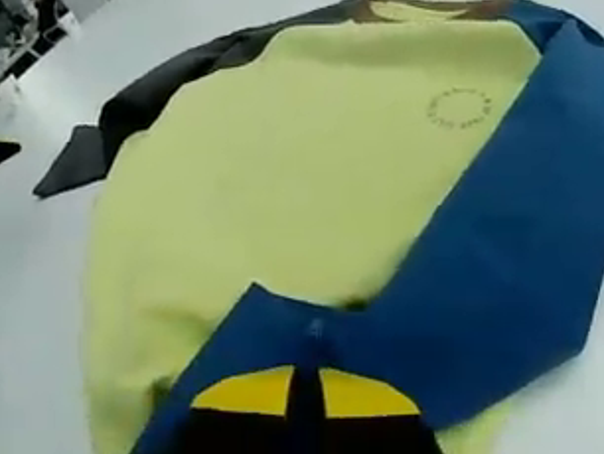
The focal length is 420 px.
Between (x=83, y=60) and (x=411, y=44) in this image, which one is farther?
(x=83, y=60)

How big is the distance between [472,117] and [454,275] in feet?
0.336

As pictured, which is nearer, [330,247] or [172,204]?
[330,247]

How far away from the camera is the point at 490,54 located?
212 millimetres

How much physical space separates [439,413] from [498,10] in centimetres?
25.9

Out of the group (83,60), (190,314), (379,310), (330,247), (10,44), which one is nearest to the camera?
(379,310)

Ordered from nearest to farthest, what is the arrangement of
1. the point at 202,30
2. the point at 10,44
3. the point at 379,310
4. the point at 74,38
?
the point at 379,310 → the point at 202,30 → the point at 74,38 → the point at 10,44

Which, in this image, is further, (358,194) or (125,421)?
(358,194)

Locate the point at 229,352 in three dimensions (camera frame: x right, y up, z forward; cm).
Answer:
(-2.3, -4.1, 12.9)

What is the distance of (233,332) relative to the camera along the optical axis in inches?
5.23

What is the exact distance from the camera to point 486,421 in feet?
0.379

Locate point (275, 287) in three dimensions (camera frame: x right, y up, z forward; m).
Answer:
(-0.011, -0.024, 0.167)

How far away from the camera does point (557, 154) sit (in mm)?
136

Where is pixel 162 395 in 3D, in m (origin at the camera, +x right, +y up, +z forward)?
(-0.049, -0.062, 0.136)

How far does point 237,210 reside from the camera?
0.721ft

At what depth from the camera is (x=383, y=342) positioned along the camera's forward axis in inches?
4.89

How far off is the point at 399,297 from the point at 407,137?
10.2 centimetres

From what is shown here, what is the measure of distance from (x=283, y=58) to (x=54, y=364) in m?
0.284

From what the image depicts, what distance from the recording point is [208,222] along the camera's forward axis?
217 millimetres

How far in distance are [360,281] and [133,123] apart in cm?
25.3

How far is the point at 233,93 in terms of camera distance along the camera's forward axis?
1.021ft

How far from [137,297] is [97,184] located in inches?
8.15

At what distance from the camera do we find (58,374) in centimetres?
21.2
